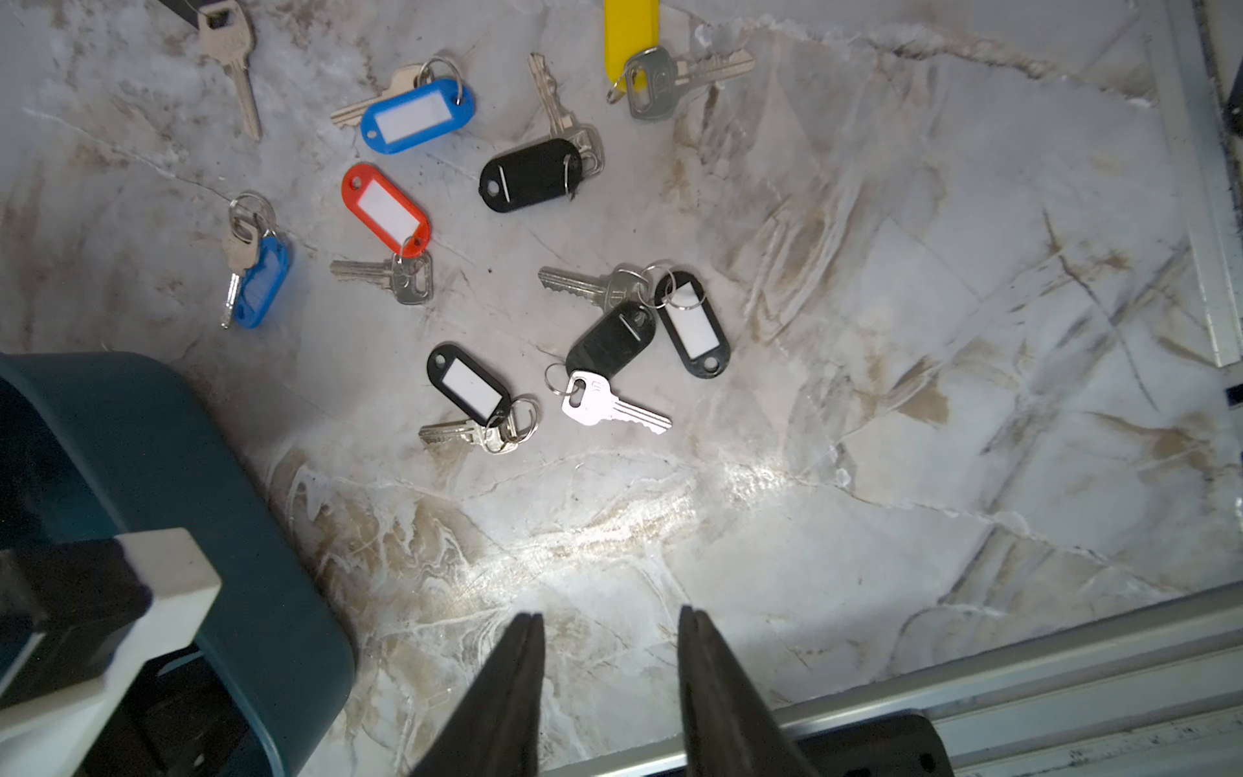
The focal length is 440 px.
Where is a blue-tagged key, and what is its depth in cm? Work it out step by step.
Location: (434, 109)
Edges: (363, 136), (472, 95)
Apparent size = √((472 − 363)² + (136 − 95)²) = 116 px
Actual size ≈ 4.9 cm
Depth = focal length × actual size / apparent size = 440 × 4.9 / 116 = 18.6 cm
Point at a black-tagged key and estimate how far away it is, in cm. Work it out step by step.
Location: (463, 381)
Edges: (431, 351), (505, 417)
Apparent size = √((505 − 431)² + (417 − 351)²) = 99 px
Actual size ≈ 4.8 cm
Depth = focal length × actual size / apparent size = 440 × 4.8 / 99 = 21.3 cm
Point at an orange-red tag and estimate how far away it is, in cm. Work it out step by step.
Location: (373, 198)
Edges: (346, 172), (425, 249)
Apparent size = √((425 − 346)² + (249 − 172)²) = 110 px
Actual size ≈ 5.0 cm
Depth = focal length × actual size / apparent size = 440 × 5.0 / 110 = 20.0 cm
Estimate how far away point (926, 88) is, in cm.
17.2
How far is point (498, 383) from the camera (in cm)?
21.2
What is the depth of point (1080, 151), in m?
0.170
